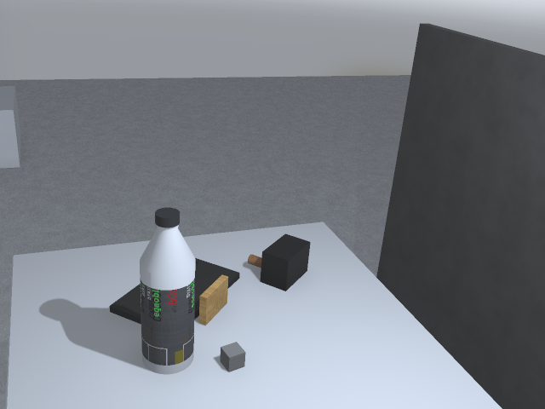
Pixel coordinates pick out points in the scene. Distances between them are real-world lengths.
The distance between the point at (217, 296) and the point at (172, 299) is 16.9 centimeters.
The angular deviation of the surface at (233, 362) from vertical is 0°.
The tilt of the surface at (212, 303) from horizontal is 90°.
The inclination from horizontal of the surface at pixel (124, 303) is 0°.
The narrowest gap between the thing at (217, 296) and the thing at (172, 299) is 5.1 centimeters.
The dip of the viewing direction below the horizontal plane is 25°.
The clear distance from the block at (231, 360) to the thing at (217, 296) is 8.0 centimeters.
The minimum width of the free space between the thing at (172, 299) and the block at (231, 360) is 3.7 centimeters.
